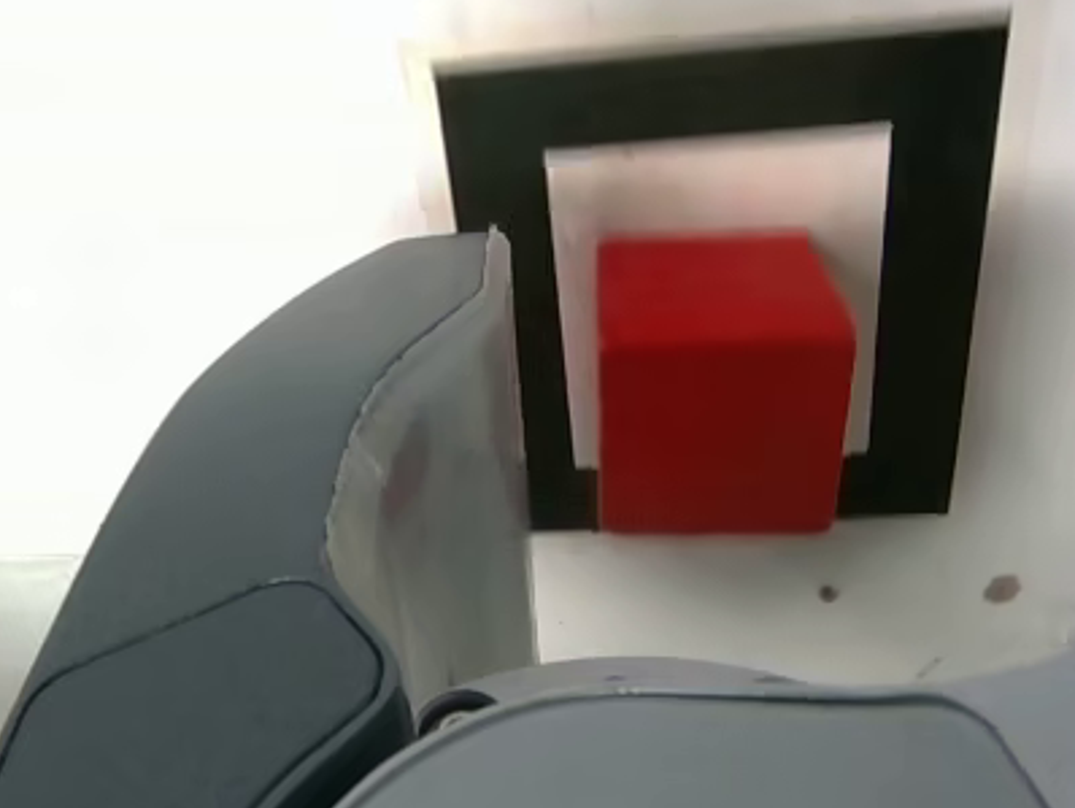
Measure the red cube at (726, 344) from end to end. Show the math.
Physical span ≈ 5.4 cm
Opposite edges: (725, 237), (729, 534)
Apparent span = √((729 − 725)² + (534 − 237)²) = 297 px
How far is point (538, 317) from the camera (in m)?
0.21
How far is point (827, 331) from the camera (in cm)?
16.7
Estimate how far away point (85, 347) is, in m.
0.22
